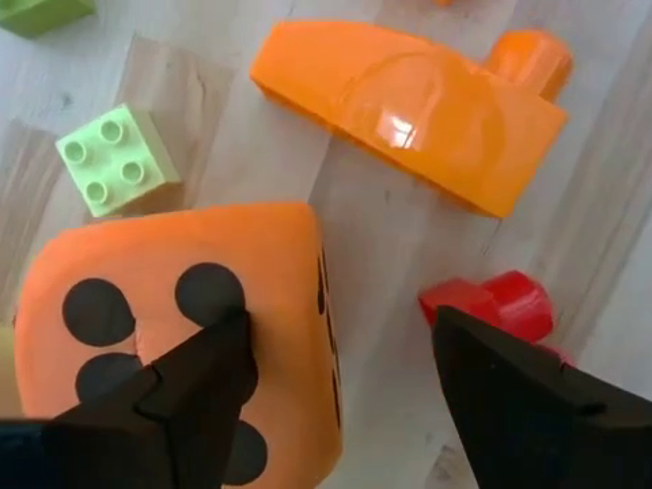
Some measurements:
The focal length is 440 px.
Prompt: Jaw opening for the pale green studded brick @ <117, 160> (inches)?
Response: 1.3 in.

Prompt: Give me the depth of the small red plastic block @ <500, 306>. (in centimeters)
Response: 14.7 cm.

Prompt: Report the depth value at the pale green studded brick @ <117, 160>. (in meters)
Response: 0.156 m.

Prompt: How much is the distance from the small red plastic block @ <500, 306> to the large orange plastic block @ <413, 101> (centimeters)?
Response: 7.3 cm.

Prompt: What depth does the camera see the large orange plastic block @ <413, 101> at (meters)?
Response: 0.132 m.

